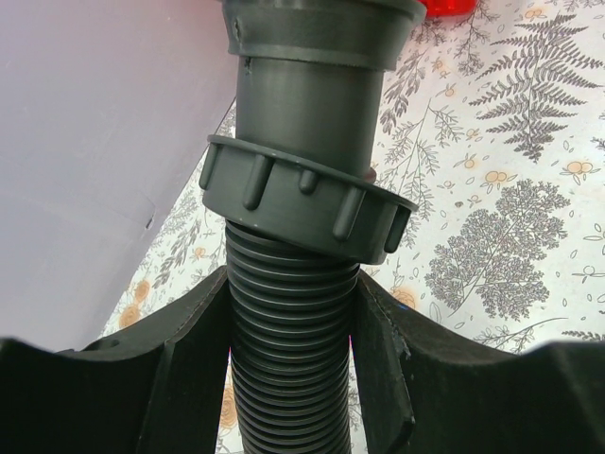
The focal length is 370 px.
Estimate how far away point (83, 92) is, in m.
0.43
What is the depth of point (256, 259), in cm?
10.8
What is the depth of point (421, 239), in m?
0.34
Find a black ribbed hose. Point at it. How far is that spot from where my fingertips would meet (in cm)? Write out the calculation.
Where the fingertips would meet: at (291, 275), depth ≈ 14.9 cm
Black ribbed hose: at (290, 292), depth ≈ 10.7 cm
Forward = object depth - fingertip depth = 10.7 - 14.9 = -4.2 cm
Right of the fingertips ≈ 0.0 cm
Down from the fingertips ≈ 0.0 cm
Straight-line distance = √(forward² + right² + down²) = √((-4.2)² + 0.0² + 0.0²) = 4.2 cm
